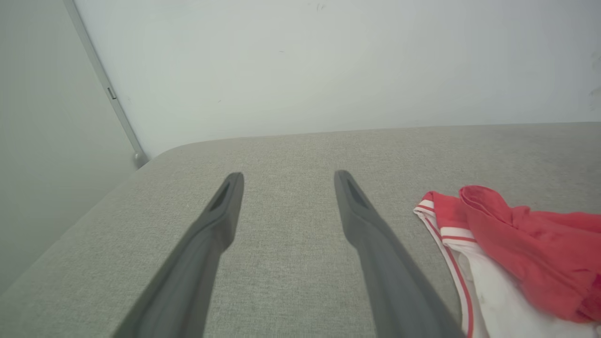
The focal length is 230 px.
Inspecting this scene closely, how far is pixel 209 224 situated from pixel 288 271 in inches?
6.79

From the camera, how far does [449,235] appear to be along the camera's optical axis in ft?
0.720

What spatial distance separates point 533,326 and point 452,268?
0.065 meters

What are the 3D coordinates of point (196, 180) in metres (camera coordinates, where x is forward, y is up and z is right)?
(0.380, -0.033, -0.175)

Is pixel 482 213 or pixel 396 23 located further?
pixel 396 23

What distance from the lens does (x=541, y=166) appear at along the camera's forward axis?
1.031 feet

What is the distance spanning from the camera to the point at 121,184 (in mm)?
429

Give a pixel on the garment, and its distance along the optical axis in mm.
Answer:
(516, 244), 171 mm

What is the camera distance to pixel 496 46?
0.557 m

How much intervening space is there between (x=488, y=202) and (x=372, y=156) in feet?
0.621

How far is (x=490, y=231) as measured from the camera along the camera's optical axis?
7.52 inches

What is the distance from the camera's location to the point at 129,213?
0.329 metres

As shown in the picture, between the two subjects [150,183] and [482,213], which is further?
[150,183]

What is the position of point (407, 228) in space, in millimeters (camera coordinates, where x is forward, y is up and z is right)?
(249, -74, 116)

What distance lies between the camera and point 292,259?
23.4cm

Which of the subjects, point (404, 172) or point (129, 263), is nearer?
point (129, 263)

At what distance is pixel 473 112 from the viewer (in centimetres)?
64.4

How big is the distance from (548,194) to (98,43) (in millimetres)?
1058
